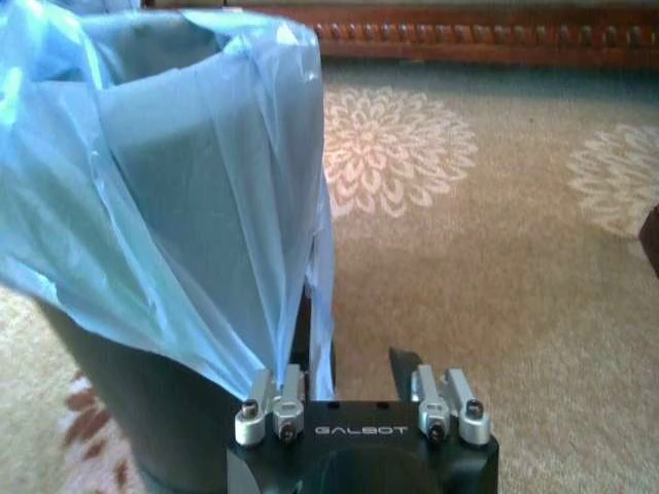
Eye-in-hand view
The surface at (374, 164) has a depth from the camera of 65.7cm.
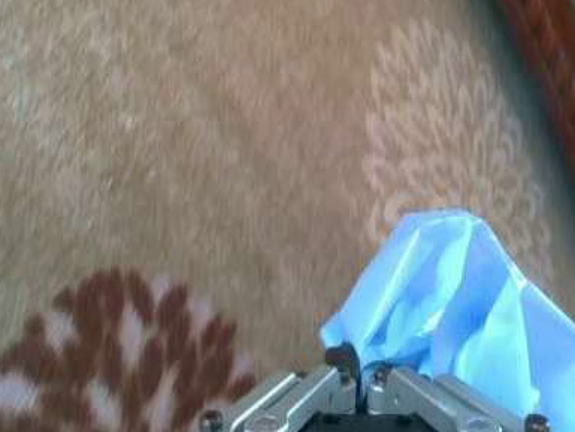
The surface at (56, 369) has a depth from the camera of 34.0cm.
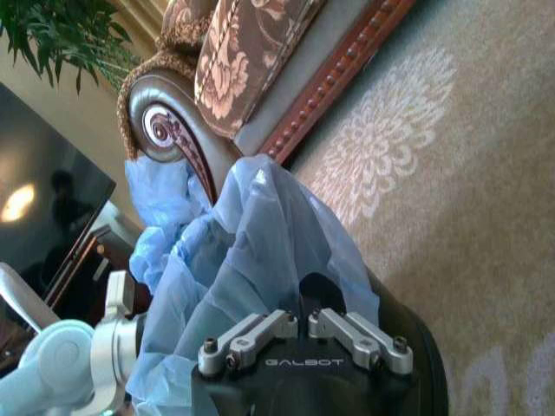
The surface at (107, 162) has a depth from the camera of 224.6cm.
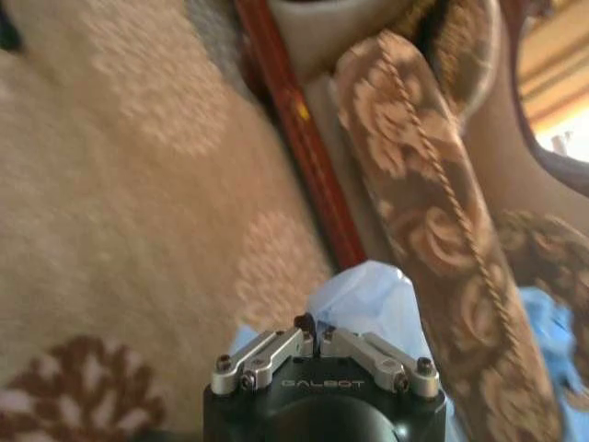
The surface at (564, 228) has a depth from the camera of 118.6cm.
